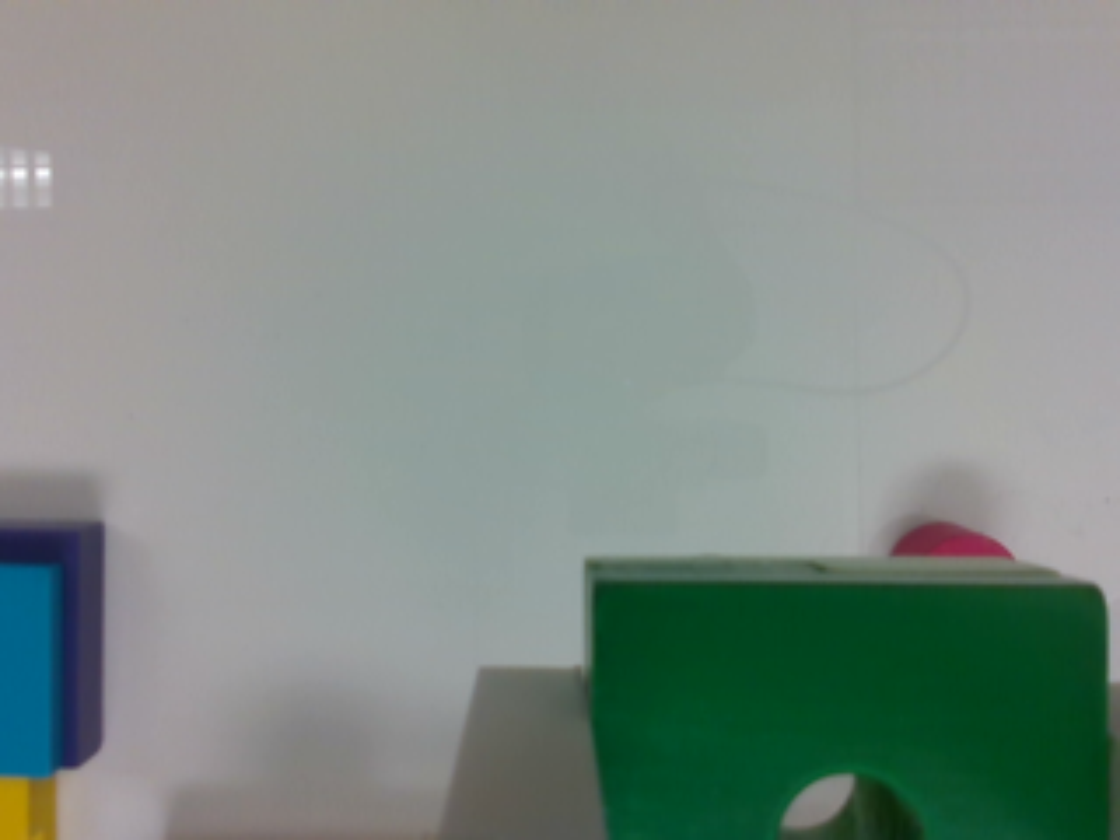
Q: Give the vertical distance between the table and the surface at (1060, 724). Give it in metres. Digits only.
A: 0.254
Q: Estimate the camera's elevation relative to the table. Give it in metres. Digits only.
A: 0.360
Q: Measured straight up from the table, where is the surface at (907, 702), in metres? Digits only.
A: 0.254
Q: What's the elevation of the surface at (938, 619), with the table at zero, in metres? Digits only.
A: 0.253
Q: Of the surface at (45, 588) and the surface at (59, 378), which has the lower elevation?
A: surface at (59, 378)
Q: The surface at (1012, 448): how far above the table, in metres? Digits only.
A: 0.000
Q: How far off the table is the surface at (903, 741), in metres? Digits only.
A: 0.254
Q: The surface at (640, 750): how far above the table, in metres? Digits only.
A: 0.254
